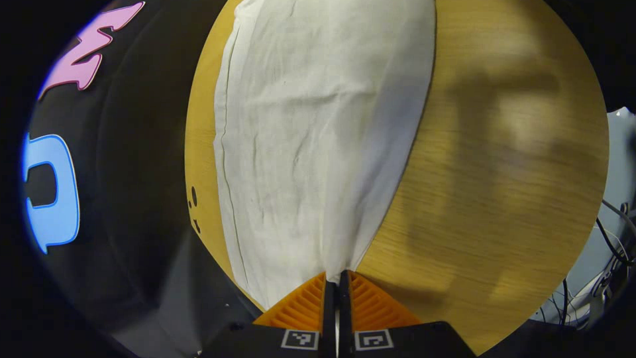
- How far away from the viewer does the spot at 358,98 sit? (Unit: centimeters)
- 10.5 centimeters or so.
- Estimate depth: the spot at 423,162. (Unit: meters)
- 0.088 meters from the camera.
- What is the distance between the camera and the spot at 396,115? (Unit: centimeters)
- Depth: 9.2 centimeters.
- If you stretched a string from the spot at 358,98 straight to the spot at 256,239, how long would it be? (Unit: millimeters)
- Around 196 millimeters.
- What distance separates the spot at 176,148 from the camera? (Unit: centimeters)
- Looks like 56.1 centimeters.
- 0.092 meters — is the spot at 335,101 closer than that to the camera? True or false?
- false
